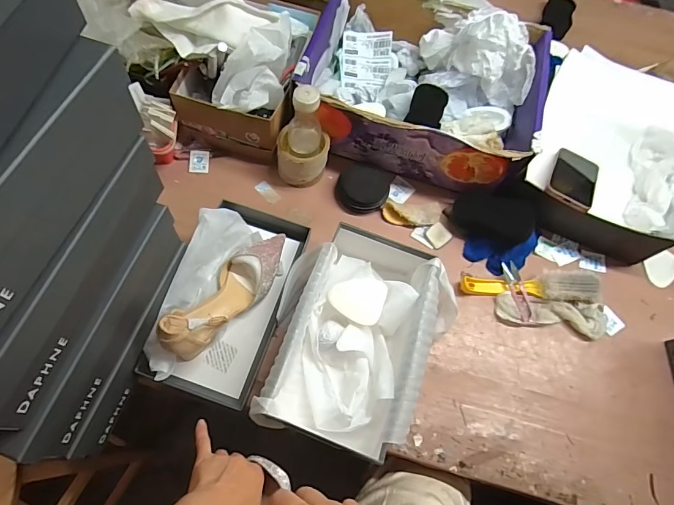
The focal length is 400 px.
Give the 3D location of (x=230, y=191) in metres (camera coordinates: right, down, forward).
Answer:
(-0.193, -0.110, 0.708)

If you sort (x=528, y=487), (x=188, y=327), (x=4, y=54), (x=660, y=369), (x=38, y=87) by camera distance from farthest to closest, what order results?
(x=660, y=369), (x=528, y=487), (x=188, y=327), (x=38, y=87), (x=4, y=54)

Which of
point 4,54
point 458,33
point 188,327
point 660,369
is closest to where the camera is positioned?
point 4,54

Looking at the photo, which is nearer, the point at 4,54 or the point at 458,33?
the point at 4,54

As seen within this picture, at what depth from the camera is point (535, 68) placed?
0.72 meters

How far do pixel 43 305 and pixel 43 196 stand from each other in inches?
3.90

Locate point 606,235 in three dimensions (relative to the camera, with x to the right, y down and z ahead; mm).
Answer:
(466, -29, 744)

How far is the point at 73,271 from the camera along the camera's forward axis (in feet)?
1.17

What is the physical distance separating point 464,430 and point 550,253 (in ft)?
1.14

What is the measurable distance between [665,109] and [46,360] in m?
1.00

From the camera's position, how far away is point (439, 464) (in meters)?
0.58

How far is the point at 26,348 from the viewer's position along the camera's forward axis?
324 millimetres

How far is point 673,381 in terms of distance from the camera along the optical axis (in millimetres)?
665

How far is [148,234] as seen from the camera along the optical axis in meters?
0.47

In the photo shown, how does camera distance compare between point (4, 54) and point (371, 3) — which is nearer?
point (4, 54)

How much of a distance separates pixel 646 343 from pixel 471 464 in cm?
36.2

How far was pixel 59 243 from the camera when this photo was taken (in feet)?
1.10

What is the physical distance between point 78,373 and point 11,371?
0.09 metres

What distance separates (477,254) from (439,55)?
37.9 centimetres

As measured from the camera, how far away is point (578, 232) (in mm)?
759

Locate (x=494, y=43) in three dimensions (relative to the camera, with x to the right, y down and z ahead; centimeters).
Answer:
(25.4, -34.3, 68.2)

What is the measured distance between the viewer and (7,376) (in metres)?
0.31

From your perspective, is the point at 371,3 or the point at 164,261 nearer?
the point at 164,261
